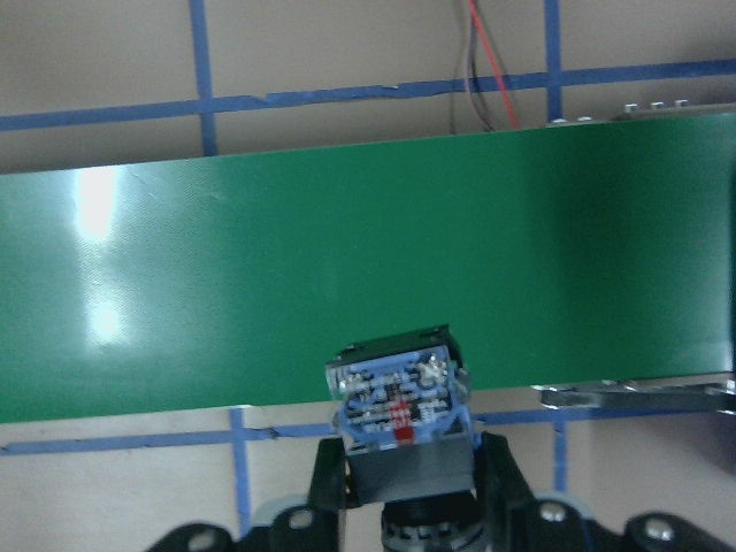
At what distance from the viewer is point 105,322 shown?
318 millimetres

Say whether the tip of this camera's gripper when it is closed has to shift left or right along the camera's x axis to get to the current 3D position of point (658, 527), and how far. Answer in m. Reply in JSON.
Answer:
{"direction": "right", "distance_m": 0.044}

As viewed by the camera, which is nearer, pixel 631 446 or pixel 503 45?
pixel 503 45

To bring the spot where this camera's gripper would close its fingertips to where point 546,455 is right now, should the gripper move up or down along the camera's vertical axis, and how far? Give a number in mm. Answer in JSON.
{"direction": "down", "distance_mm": 76}

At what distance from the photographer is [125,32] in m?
0.362

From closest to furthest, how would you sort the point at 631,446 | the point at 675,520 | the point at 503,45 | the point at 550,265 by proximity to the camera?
the point at 675,520 < the point at 550,265 < the point at 503,45 < the point at 631,446

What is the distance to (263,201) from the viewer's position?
0.307m

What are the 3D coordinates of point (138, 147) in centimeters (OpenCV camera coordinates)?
(-16.1, -8.9, 37.1)

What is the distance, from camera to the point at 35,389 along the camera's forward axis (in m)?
0.322

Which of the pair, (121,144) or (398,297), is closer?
(398,297)

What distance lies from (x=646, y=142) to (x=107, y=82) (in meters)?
0.346

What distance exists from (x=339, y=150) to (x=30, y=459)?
33.4 centimetres

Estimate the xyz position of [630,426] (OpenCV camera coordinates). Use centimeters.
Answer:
(19.1, 11.0, 39.2)

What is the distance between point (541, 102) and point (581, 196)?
95 millimetres

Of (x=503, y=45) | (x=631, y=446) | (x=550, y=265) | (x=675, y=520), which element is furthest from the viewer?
(x=631, y=446)

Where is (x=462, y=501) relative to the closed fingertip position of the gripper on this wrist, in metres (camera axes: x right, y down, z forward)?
(0.014, 0.005, -0.012)

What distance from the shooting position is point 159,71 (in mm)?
365

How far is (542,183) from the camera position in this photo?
0.992 feet

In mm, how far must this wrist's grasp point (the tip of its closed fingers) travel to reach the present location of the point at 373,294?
160

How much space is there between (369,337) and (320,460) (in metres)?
0.174

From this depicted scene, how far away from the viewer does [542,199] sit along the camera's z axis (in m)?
0.304

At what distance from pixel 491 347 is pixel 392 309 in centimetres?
6.2

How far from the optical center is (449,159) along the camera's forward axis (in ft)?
0.988

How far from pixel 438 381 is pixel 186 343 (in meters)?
0.213

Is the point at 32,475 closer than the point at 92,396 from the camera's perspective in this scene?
No

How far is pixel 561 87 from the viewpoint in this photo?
0.362m

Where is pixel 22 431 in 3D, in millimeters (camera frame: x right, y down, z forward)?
(-261, 117, 399)
